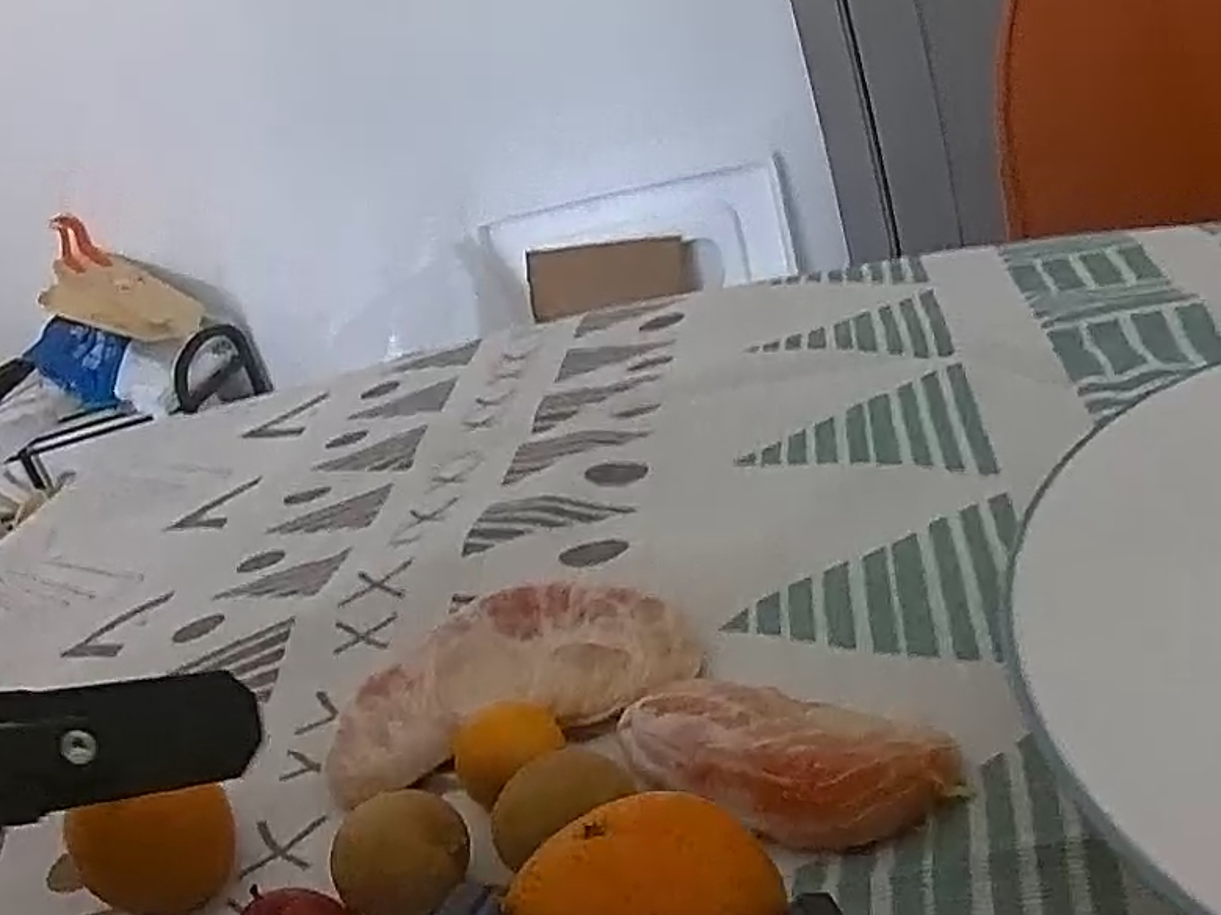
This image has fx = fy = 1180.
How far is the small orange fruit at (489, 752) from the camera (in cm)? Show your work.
Real span ≈ 2.3 cm
Edge pixels: (457, 779), (545, 708)
Apparent span = sqrt((545 - 457)^2 + (779 - 708)^2) = 113 px
Distance from the camera = focal length * real span / apparent span = 1180 * 2.3 / 113 = 24.0 cm
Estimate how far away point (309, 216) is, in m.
1.730
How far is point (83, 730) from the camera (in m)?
0.147
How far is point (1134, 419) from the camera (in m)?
0.229
